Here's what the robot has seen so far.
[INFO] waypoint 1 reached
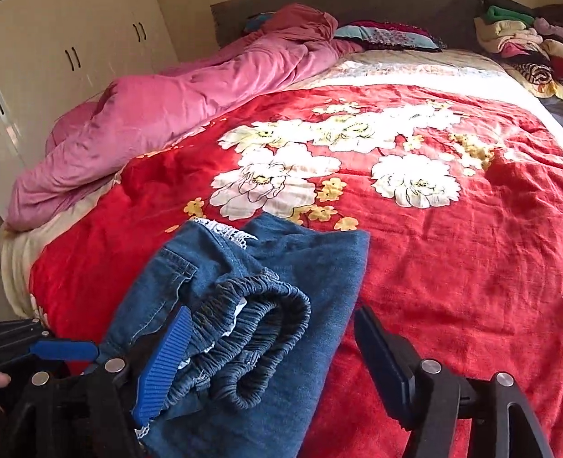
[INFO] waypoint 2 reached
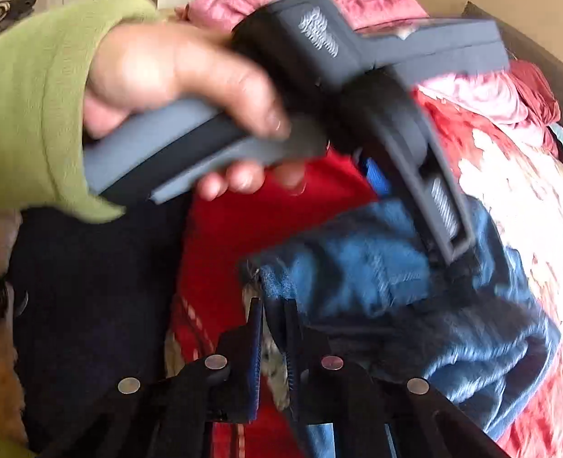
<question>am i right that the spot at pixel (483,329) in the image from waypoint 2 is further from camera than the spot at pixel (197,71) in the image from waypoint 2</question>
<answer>yes</answer>
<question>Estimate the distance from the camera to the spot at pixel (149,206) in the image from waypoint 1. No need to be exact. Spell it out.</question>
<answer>forty-one centimetres</answer>
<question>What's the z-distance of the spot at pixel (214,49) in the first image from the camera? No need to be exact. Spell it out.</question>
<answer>two hundred twenty-nine centimetres</answer>
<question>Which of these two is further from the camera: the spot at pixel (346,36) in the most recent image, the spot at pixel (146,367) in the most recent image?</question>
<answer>the spot at pixel (146,367) in the most recent image</answer>
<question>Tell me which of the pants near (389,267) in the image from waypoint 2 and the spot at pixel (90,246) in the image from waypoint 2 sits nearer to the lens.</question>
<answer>the pants near (389,267) in the image from waypoint 2</answer>
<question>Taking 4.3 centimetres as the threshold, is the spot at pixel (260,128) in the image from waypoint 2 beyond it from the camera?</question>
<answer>yes</answer>
